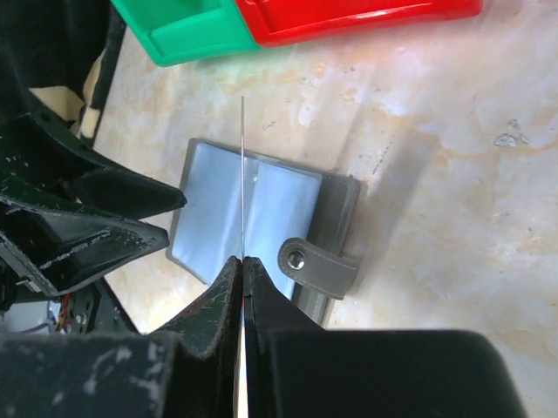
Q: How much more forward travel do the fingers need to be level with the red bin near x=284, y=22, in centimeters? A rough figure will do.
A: 13 cm
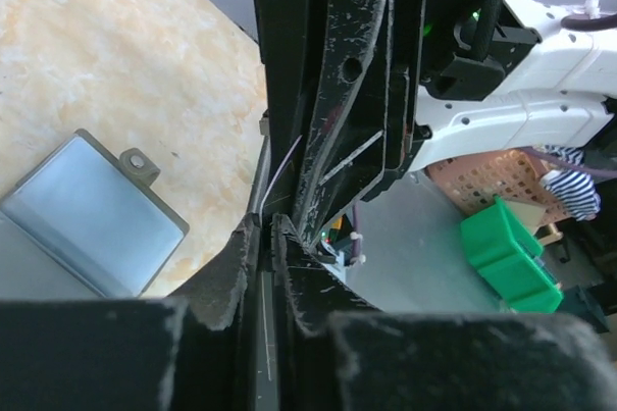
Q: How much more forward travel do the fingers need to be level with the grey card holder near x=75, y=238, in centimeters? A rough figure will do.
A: 6 cm
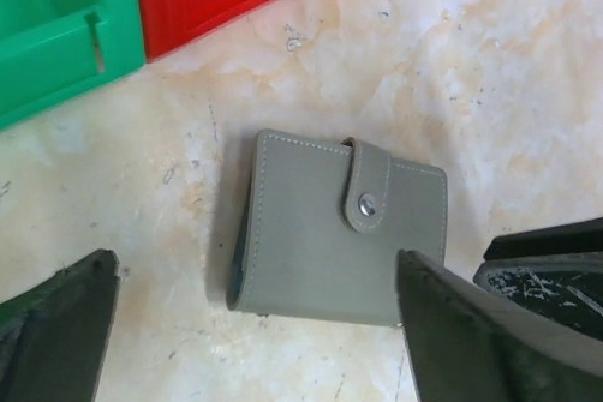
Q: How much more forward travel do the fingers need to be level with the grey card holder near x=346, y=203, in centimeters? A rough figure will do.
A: 6 cm
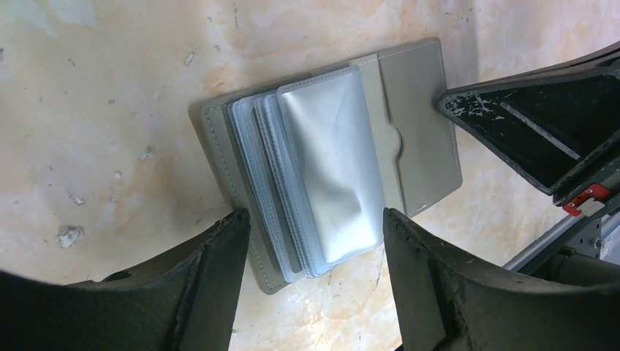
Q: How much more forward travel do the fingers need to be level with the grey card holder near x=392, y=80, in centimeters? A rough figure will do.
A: 8 cm
